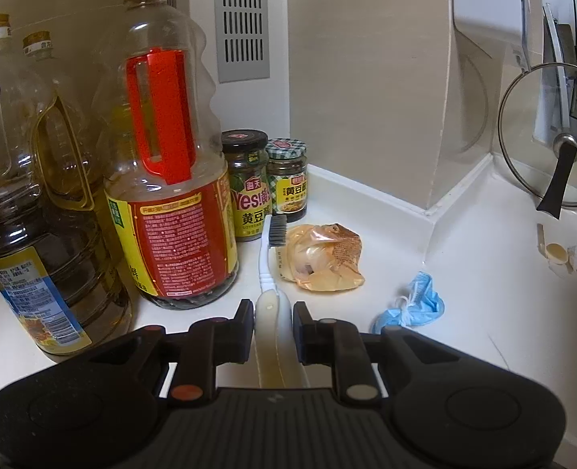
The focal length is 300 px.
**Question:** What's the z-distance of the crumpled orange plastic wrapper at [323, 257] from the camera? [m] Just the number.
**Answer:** 0.280

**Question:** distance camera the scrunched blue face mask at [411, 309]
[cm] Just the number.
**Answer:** 23.3

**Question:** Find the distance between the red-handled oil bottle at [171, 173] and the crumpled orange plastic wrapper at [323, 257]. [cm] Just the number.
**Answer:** 15.6

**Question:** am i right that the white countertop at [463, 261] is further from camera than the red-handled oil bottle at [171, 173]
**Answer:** Yes.

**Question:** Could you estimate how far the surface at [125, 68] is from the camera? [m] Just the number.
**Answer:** 0.161

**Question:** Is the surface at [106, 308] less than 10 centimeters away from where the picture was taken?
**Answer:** No.

